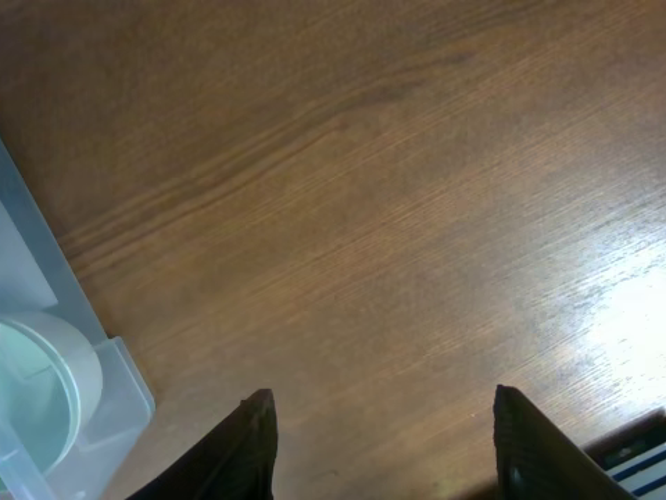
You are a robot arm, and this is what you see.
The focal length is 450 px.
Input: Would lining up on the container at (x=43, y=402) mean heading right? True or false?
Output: False
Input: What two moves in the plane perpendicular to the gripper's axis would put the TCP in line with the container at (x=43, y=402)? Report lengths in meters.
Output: Move the gripper 0.245m to the left and 0.168m down.
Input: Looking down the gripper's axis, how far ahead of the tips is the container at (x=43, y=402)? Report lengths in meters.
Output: Still 0.178m.
